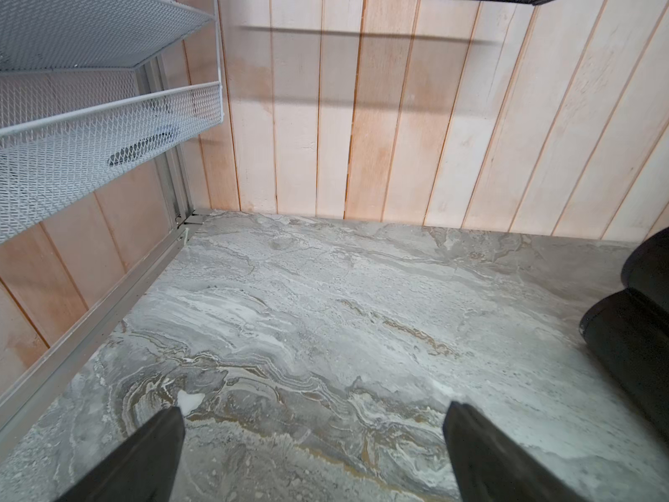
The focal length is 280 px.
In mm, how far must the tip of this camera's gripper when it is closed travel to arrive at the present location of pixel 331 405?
133

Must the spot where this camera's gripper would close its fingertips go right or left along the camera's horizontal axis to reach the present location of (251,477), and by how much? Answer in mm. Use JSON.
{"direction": "left", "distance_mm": 45}

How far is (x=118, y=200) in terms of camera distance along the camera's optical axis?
1.091 ft

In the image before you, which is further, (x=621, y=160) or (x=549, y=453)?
(x=621, y=160)

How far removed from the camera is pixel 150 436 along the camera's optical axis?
0.071 metres

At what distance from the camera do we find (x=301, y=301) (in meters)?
0.299

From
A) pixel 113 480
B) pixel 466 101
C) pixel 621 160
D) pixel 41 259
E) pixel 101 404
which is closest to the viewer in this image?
pixel 113 480

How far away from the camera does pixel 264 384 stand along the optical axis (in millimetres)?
222

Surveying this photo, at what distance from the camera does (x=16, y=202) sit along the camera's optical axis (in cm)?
13.6

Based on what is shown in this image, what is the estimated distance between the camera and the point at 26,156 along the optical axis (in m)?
0.141

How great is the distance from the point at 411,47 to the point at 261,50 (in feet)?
0.623

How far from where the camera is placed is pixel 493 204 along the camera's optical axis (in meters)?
0.473

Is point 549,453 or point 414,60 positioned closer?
point 549,453

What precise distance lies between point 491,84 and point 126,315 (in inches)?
19.94

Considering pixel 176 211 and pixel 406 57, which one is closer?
pixel 406 57

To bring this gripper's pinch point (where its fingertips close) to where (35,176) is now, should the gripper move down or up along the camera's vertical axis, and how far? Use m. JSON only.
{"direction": "up", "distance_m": 0.092}

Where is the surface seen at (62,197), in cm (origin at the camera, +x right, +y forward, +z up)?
(-17.0, 16.3, 3.2)

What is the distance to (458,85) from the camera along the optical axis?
1.276 feet

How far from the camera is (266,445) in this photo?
0.612 ft

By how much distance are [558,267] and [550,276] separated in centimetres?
2.8

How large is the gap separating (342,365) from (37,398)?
23.9 cm

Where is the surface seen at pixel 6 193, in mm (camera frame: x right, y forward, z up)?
(-169, 132, 28)

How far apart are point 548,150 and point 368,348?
39.4 centimetres

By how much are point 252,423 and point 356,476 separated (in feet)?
0.256

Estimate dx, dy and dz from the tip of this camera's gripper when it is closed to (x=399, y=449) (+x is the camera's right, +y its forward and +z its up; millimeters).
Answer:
(51, 99, -75)

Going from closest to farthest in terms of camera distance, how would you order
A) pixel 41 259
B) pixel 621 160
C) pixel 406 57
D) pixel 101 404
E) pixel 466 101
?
pixel 101 404, pixel 41 259, pixel 406 57, pixel 466 101, pixel 621 160

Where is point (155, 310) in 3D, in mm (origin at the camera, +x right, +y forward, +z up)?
(-185, 275, -57)
